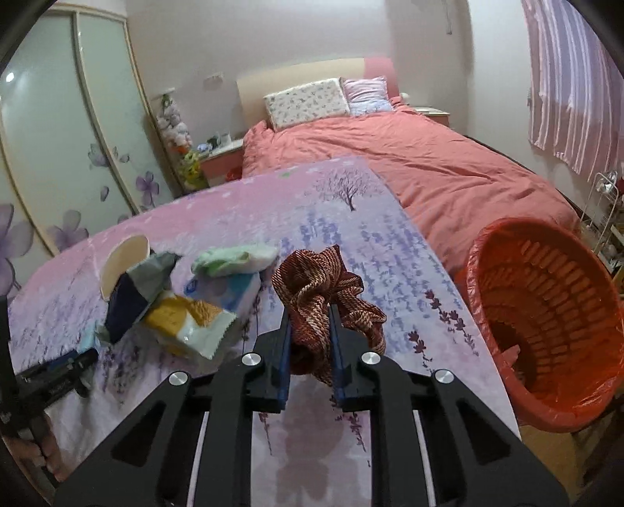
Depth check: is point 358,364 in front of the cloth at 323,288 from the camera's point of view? Yes
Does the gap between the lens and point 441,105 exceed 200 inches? No
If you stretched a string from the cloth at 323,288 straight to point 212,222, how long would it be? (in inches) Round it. Close to 11 inches.
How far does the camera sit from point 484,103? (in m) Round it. Approximately 1.85 meters.
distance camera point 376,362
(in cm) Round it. Its depth is about 7 centimeters.
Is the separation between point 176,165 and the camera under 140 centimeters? No
